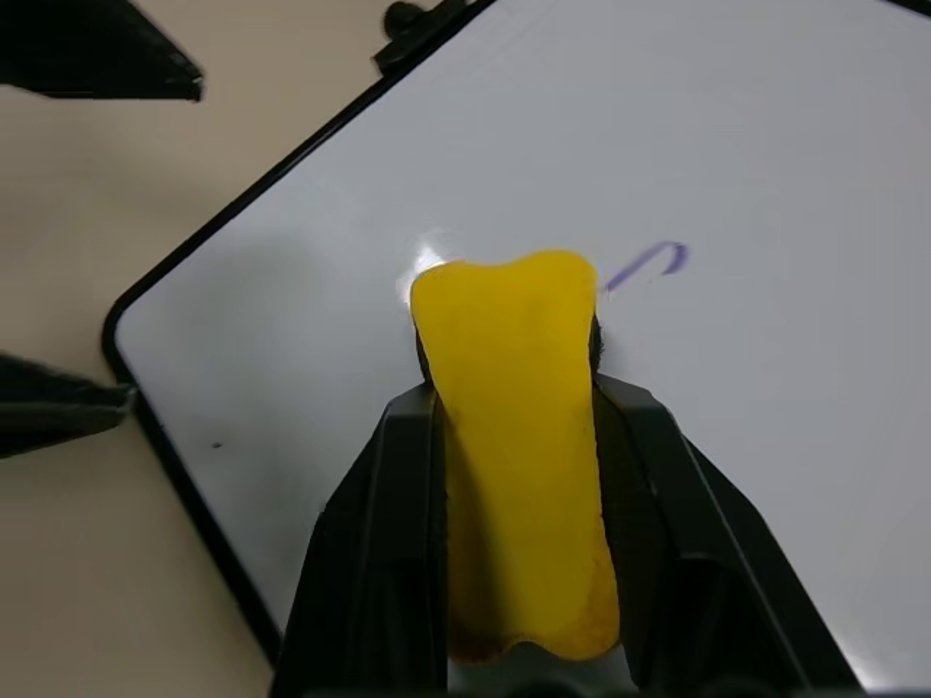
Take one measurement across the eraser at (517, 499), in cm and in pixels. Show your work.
Real span ≈ 6.2 cm
Opposite edges: (501, 265), (528, 643)
Span in pixels = √((528 − 501)² + (643 − 265)²) = 379 px
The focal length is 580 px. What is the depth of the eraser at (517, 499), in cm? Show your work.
Depth = focal length × real span / span in pixels = 580 × 6.2 / 379 = 9.5 cm
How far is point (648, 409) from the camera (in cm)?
8.1
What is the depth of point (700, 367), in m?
0.113
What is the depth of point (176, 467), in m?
0.123
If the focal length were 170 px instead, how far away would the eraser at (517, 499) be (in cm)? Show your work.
Depth = focal length × real span / span in pixels = 170 × 6.2 / 379 = 2.8 cm
